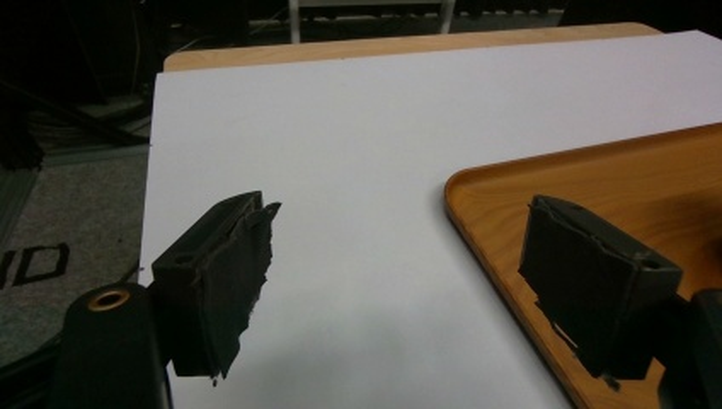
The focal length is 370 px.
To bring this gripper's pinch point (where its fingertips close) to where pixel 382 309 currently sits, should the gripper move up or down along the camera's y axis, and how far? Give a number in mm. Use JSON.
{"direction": "down", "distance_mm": 53}

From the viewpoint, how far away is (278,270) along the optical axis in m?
0.23

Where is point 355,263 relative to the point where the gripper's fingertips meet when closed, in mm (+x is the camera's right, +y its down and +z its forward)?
(-13, 30, 121)

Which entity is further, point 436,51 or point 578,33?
point 578,33

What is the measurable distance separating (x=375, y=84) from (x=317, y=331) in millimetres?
278

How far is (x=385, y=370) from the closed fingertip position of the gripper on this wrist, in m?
0.11

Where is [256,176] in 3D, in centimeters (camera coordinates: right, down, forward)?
(-8.1, -2.2, 28.4)

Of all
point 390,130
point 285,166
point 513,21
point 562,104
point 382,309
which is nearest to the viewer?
point 382,309

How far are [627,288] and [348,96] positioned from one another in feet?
1.10

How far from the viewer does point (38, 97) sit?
116.5cm

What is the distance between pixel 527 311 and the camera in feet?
0.68

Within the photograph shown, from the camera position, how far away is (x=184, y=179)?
0.28 m

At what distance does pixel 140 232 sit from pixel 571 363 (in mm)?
1167

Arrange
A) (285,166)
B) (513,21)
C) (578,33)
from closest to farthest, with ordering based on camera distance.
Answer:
1. (285,166)
2. (578,33)
3. (513,21)

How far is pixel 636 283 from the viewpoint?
0.07 m

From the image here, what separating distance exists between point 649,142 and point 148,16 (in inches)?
63.58

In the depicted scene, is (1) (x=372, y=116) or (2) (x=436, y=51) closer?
(1) (x=372, y=116)

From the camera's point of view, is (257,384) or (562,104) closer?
(257,384)

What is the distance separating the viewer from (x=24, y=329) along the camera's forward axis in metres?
0.87

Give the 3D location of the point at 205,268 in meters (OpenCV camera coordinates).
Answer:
(-0.028, 0.011, 0.067)

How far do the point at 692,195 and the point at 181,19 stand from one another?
186.1cm

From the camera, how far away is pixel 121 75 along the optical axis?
1.35 metres

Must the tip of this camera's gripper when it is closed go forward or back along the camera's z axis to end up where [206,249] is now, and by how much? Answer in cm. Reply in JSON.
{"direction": "back", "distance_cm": 4.3}

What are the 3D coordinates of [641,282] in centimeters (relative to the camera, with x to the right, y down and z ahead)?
(5.1, 1.4, 6.7)

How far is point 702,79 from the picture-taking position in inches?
17.83

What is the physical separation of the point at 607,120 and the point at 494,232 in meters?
0.22

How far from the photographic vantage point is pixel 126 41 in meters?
1.28
